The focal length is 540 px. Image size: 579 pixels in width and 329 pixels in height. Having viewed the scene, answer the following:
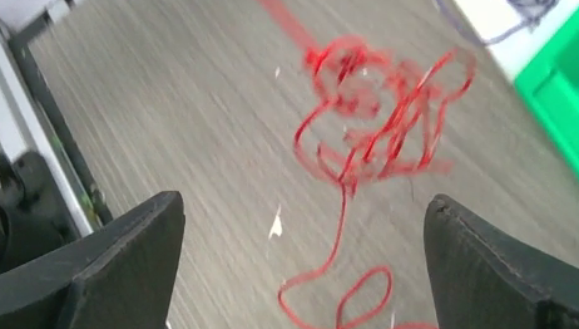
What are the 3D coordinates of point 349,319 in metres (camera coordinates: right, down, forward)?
(0.037, 0.094, 0.334)

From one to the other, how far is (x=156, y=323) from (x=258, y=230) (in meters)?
0.25

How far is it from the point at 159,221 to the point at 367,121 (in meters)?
0.27

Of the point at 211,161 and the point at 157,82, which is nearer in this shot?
the point at 211,161

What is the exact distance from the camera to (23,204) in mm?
447

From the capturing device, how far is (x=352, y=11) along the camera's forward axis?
414 mm

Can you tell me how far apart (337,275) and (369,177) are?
0.07 metres

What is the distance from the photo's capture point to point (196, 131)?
1.395 ft

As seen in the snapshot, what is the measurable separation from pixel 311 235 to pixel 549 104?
16.7cm

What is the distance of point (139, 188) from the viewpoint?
425 mm

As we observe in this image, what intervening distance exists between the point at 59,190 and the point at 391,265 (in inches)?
10.97

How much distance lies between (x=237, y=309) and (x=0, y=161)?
0.839ft

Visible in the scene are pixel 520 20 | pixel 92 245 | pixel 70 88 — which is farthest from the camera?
pixel 70 88

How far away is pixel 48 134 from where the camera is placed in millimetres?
481

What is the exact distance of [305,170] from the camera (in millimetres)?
380

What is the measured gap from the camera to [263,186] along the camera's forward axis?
0.39 metres

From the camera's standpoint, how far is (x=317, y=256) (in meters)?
0.35

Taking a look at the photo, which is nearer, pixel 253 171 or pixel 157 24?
pixel 253 171

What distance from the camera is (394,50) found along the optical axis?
38.9 centimetres

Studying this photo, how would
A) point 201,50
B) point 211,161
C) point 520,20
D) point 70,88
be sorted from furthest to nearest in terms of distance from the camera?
1. point 70,88
2. point 201,50
3. point 211,161
4. point 520,20

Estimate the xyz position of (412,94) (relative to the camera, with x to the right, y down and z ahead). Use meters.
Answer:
(0.086, -0.048, 0.372)

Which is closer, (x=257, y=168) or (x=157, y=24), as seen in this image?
(x=257, y=168)

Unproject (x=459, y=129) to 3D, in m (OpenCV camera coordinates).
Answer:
(0.112, -0.023, 0.351)
